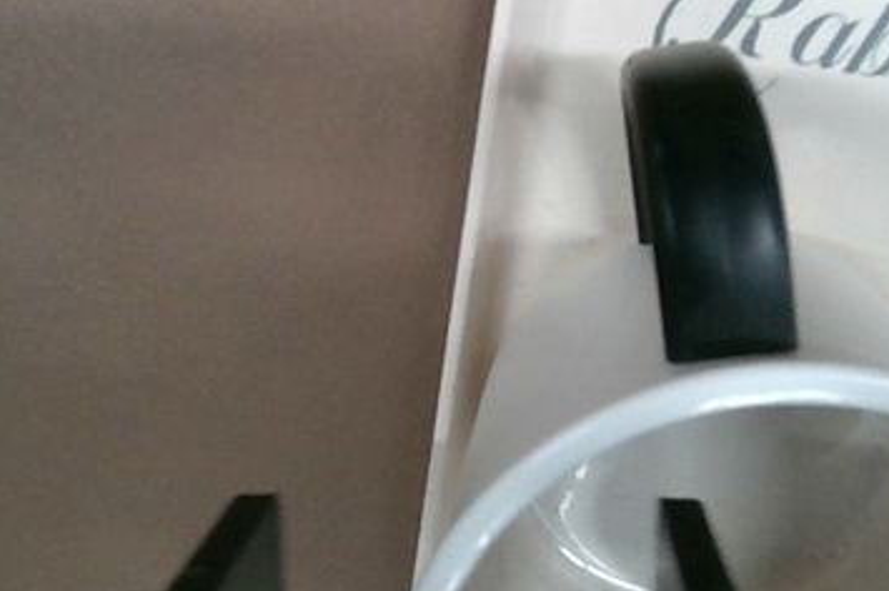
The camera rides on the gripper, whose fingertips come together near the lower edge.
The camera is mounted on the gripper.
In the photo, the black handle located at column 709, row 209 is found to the right of the gripper.
